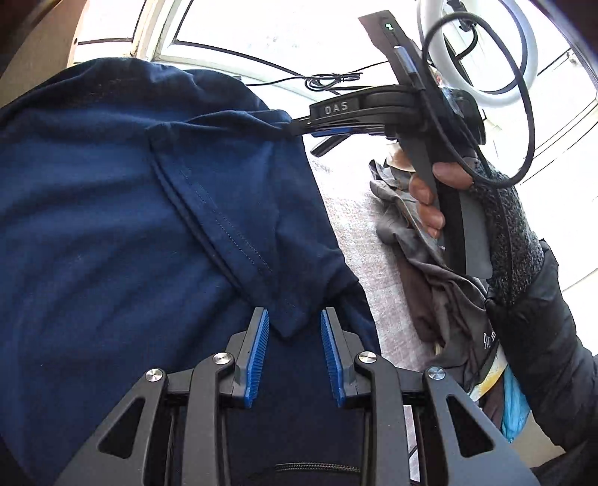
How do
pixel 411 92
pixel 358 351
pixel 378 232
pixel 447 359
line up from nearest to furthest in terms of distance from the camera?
pixel 358 351 → pixel 411 92 → pixel 447 359 → pixel 378 232

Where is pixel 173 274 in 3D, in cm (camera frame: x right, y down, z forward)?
(-6.9, 1.3, 11.7)

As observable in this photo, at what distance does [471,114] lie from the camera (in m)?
0.111

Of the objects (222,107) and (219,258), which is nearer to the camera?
(219,258)

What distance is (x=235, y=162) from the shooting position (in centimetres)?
16.8

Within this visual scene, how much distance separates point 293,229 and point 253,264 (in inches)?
1.65

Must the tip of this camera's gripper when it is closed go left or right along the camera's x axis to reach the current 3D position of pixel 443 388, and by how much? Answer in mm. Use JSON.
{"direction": "right", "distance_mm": 47}

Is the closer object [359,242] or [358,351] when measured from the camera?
[358,351]

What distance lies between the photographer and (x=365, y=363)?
7.1 centimetres

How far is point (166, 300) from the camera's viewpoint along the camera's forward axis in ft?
0.355

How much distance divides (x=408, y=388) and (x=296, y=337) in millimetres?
83

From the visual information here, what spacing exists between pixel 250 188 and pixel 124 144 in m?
0.114

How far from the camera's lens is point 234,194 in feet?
0.503

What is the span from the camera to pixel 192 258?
12.5 cm

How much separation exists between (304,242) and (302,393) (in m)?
0.100

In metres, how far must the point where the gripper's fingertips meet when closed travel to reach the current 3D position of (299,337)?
0.018

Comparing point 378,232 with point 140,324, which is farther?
point 378,232

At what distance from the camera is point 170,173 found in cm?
13.8

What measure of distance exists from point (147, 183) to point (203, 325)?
10.6cm

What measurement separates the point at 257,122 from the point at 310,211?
96 mm

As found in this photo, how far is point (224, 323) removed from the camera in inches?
4.63

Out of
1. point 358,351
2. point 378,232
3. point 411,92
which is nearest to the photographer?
point 358,351

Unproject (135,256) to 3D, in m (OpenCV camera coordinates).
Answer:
(-0.092, 0.002, 0.108)

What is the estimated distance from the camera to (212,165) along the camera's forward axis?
15.7 cm

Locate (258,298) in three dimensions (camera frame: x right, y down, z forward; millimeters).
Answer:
(-22, 27, 132)

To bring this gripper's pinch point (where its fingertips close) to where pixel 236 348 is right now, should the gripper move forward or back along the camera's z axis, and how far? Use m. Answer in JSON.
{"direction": "back", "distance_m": 0.049}

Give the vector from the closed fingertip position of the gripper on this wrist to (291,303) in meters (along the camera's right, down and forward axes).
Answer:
(-0.003, -0.003, 0.009)
